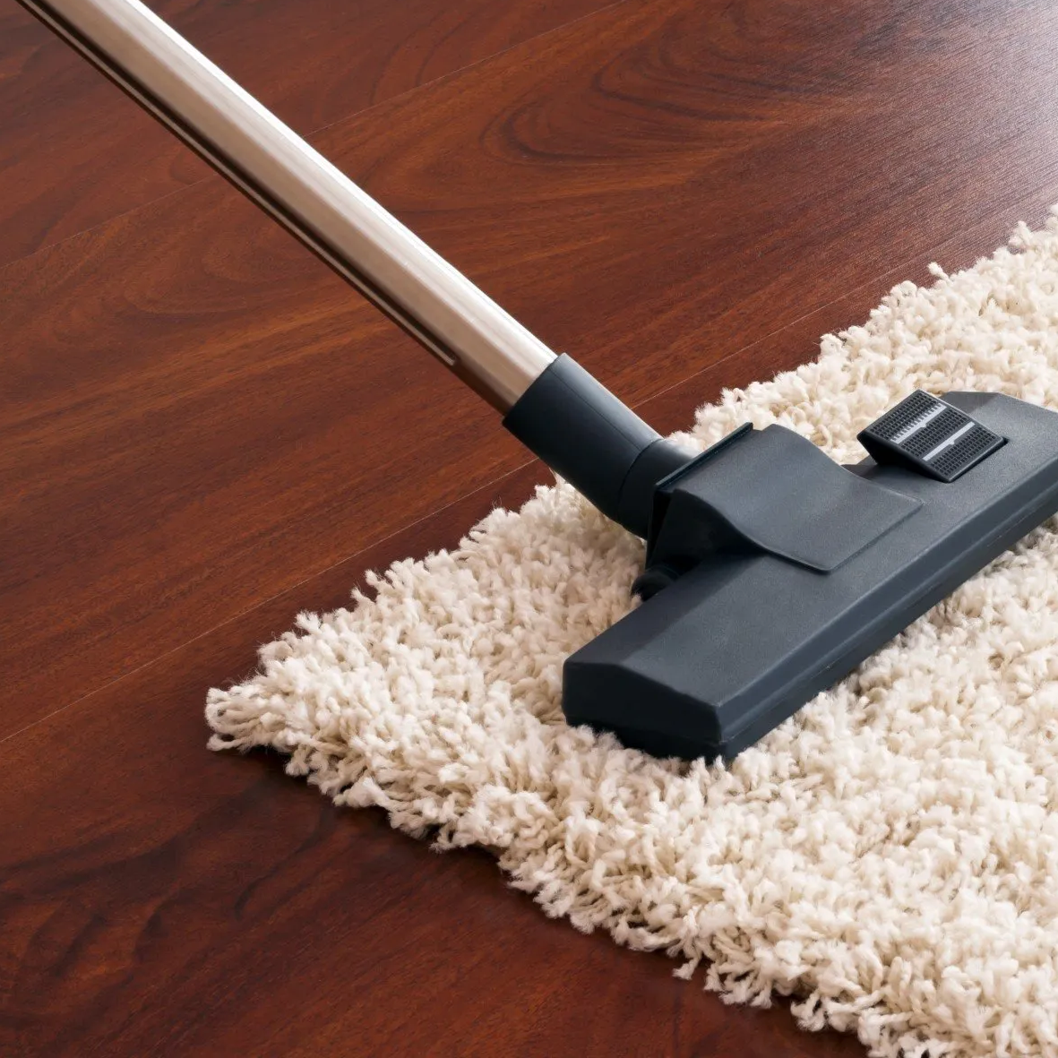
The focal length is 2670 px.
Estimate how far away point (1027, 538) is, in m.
1.174
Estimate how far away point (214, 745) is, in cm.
112.7
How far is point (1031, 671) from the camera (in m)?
1.099
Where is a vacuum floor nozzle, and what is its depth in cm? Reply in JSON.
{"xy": [815, 563], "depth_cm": 109.1}
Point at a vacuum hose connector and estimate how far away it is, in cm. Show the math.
Pixel: (594, 442)
Endpoints: (532, 384), (652, 496)
Span in pixels = √((652 − 532)² + (496 − 384)²) = 164 px
Physical span ≈ 7.1 cm
Distance = focal length × physical span / span in pixels = 2670 × 7.1 / 164 = 115.6 cm
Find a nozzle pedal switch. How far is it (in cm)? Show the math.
Pixel: (929, 438)
Endpoints: (860, 433), (1002, 446)
Span in pixels = √((1002 − 860)² + (446 − 433)²) = 143 px
Physical span ≈ 6.1 cm
Distance = focal length × physical span / span in pixels = 2670 × 6.1 / 143 = 113.9 cm
